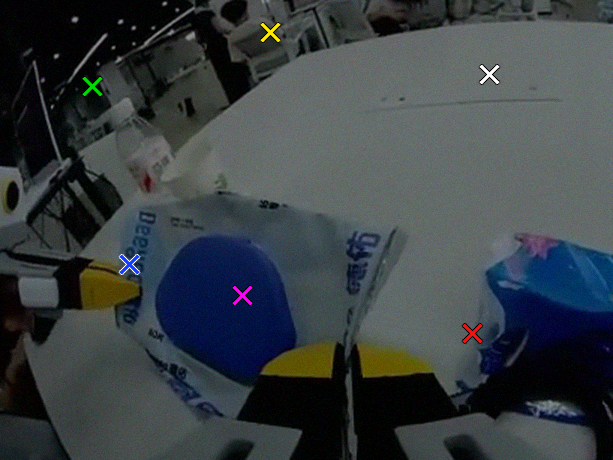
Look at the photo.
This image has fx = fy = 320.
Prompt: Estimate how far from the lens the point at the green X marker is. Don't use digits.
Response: four hundred forty-two centimetres

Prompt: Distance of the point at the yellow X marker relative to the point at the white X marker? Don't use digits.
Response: two hundred forty-seven centimetres

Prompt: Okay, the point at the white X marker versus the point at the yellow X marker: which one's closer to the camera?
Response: the point at the white X marker

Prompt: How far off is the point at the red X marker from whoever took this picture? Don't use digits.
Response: sixteen centimetres

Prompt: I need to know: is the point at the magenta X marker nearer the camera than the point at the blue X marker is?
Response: yes

